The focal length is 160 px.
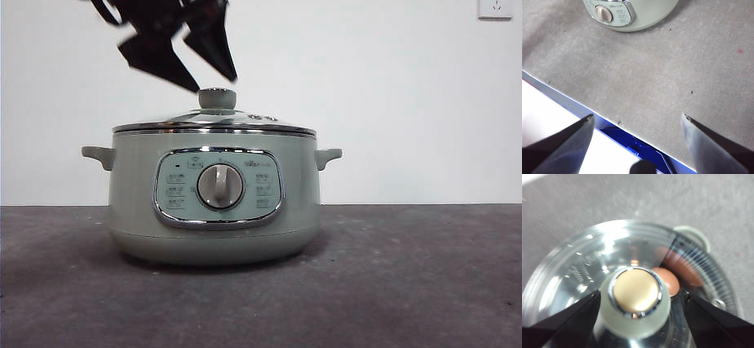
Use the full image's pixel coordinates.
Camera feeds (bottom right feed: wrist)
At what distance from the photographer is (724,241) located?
41.1 cm

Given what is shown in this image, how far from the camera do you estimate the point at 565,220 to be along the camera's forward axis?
0.411 meters

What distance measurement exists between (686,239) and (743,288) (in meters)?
0.211

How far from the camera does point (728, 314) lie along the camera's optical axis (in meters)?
0.089

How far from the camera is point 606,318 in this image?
15.1 cm

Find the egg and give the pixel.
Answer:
(667,281)

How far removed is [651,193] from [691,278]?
32.3 centimetres

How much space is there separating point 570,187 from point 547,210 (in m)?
0.096

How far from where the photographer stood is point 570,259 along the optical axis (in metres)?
0.222

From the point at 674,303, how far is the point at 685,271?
2.60 inches

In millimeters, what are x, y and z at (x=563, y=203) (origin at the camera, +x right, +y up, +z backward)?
(-205, 151, -437)

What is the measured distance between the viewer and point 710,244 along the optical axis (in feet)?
1.334

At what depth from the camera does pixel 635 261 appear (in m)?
0.275

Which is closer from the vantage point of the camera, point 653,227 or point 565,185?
point 653,227

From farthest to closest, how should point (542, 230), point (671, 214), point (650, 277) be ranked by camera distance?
point (671, 214), point (542, 230), point (650, 277)

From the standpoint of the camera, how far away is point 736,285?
1.178 ft

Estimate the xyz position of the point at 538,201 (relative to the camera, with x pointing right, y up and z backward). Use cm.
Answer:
(-27.0, 15.6, -43.4)

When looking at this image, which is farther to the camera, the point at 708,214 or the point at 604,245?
the point at 708,214
